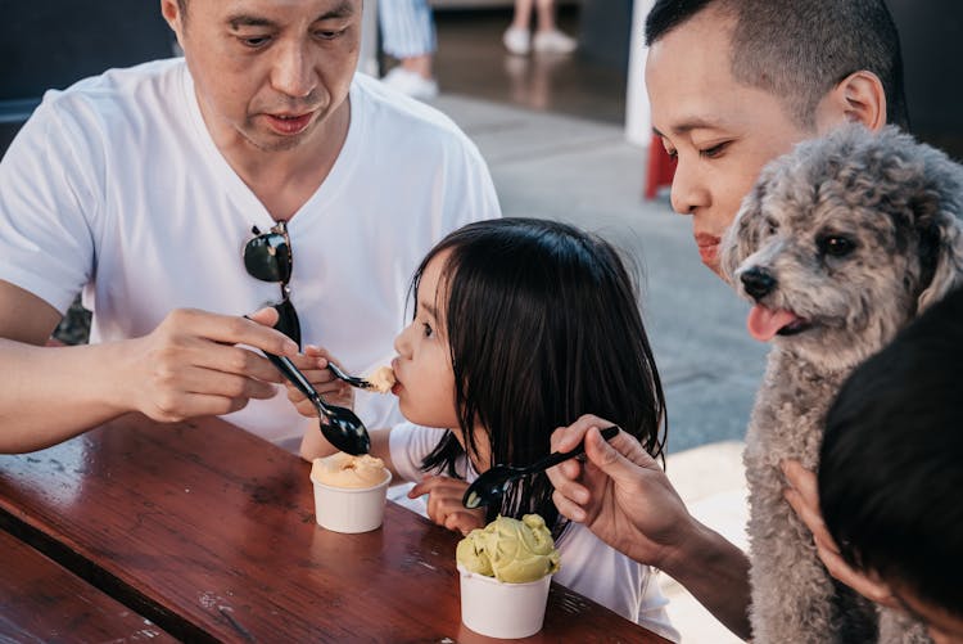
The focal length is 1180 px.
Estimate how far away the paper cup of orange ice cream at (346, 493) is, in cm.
135.3
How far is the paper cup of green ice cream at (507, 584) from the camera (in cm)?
115.5
